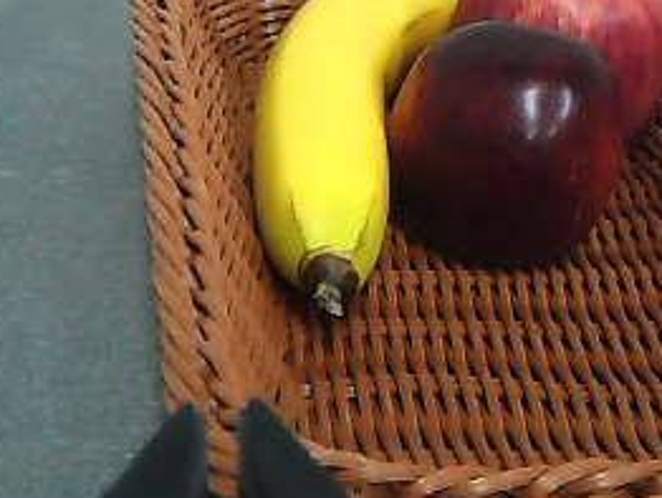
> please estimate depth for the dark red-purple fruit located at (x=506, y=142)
0.300 metres
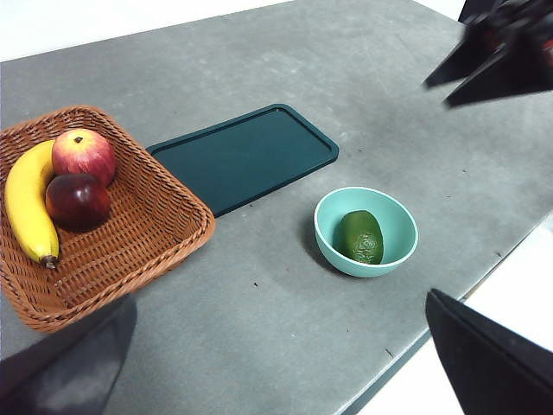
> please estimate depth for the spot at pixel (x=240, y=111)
0.663 metres
